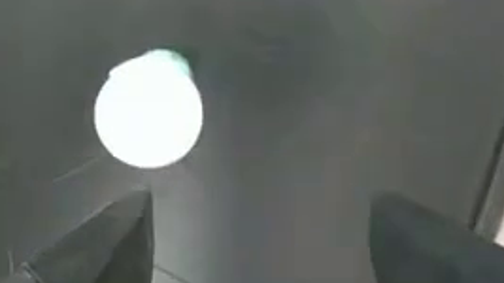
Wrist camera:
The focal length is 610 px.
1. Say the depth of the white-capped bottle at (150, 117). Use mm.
157
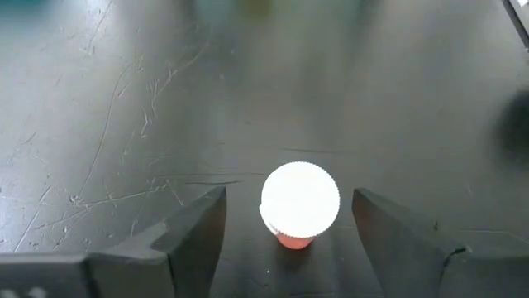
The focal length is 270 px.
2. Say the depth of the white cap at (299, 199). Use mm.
92
